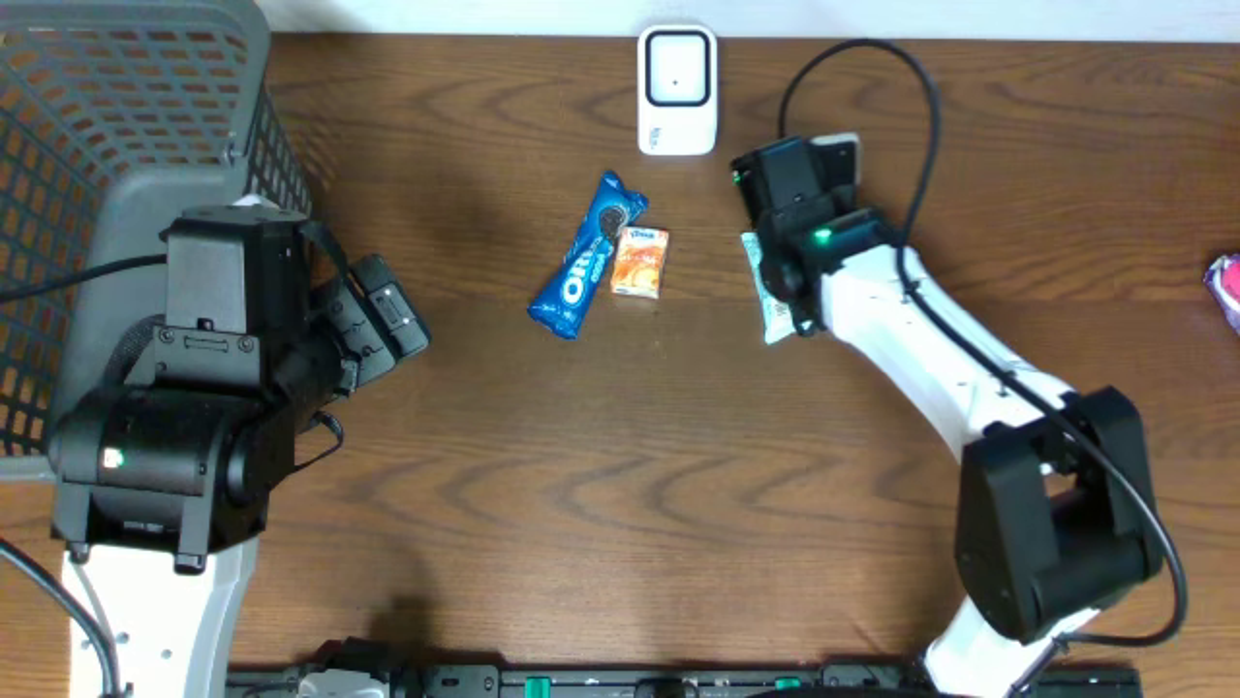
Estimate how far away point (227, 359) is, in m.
0.409
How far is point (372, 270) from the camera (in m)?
0.552
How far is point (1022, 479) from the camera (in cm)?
44.9
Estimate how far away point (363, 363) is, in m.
0.540
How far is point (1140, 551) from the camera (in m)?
0.474
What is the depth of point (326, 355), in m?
0.505
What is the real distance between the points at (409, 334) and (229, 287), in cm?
16.4
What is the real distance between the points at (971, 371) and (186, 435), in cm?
40.4
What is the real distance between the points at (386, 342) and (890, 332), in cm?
31.2
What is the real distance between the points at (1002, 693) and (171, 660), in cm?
53.4
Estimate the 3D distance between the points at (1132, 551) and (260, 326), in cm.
46.6
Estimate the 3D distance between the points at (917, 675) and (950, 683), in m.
0.062
